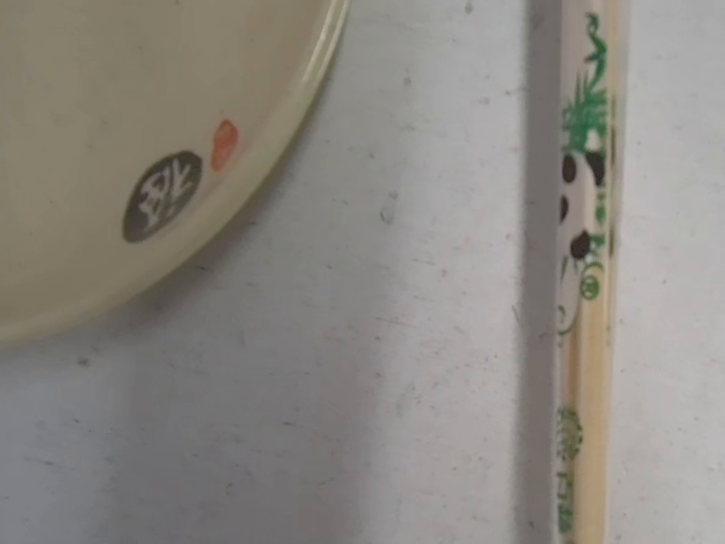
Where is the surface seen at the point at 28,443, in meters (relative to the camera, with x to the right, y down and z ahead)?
(-0.063, 0.034, 0.145)

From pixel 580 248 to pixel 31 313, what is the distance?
3.65 inches

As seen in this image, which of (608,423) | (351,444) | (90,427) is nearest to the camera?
(608,423)

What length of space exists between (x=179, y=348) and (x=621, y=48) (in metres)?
0.098

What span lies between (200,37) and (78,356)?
0.204 ft

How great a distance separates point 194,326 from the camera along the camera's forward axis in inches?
5.26

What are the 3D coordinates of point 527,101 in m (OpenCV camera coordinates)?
(0.030, -0.029, 0.113)

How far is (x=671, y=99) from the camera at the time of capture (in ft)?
0.338

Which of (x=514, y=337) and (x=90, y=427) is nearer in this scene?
(x=514, y=337)

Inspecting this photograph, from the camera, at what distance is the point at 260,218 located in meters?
0.130

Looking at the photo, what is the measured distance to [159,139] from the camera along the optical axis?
0.436 ft

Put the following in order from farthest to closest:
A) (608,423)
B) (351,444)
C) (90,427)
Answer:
(90,427)
(351,444)
(608,423)

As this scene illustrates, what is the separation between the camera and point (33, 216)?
141mm

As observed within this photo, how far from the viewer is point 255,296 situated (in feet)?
0.424

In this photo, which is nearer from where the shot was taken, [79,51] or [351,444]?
[351,444]

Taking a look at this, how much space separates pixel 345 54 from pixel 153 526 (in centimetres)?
9.3

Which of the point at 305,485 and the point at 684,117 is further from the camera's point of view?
the point at 305,485

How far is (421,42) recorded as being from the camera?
0.120 metres

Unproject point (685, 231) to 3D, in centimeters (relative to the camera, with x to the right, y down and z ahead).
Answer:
(5.7, -0.7, 10.0)

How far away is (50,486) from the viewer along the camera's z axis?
0.143 meters

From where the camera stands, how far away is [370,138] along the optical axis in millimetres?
123

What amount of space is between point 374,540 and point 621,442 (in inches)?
1.99

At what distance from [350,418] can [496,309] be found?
0.113 feet
